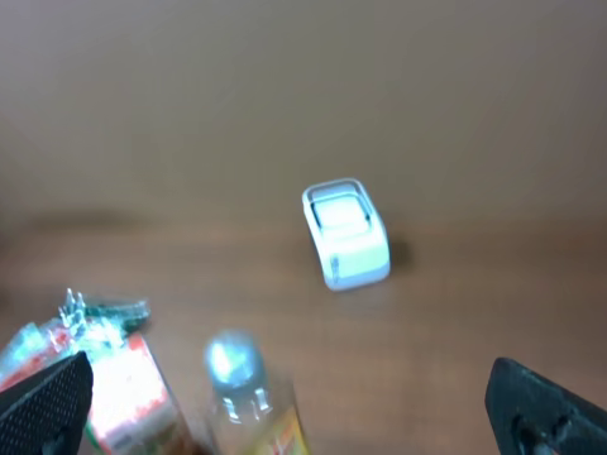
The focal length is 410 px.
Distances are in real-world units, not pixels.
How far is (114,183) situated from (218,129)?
26.6 centimetres

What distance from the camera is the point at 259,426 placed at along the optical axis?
23.1 cm

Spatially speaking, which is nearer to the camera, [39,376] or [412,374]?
[39,376]

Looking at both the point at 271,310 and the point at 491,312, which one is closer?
the point at 491,312

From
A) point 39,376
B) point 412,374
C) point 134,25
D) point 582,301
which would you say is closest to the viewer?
point 39,376

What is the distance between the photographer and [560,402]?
7.2 centimetres

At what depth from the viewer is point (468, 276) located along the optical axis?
0.523 metres

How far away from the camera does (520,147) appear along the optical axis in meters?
0.570

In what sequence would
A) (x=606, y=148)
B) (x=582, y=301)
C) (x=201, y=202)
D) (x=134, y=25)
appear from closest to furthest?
(x=582, y=301)
(x=606, y=148)
(x=134, y=25)
(x=201, y=202)

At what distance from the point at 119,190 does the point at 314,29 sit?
0.484 meters

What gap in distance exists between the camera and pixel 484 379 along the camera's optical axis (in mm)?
383

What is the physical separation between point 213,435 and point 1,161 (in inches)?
34.19

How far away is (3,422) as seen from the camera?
6.5 cm

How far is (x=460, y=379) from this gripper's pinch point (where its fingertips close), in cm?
34.7

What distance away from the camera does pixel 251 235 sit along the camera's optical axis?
722 millimetres

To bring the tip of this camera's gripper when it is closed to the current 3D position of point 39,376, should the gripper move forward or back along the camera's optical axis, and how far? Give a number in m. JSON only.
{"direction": "back", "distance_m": 0.017}

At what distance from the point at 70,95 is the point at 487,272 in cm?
73.2

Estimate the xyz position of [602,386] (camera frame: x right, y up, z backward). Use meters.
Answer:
(0.257, -0.136, -0.358)

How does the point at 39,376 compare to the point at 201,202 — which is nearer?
the point at 39,376

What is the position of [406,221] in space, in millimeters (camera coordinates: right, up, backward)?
(166, 9, -671)

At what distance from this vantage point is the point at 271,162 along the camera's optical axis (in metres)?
0.678

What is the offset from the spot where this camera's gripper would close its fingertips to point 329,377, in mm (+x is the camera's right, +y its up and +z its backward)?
(29, -117, -320)

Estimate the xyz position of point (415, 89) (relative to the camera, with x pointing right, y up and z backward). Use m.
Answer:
(0.153, 0.190, -0.565)

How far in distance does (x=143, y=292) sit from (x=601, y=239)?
0.642 metres

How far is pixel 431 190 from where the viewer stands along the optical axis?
63.4cm

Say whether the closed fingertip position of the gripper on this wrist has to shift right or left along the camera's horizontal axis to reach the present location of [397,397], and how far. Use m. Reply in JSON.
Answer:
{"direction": "right", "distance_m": 0.090}

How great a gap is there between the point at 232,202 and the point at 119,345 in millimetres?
323
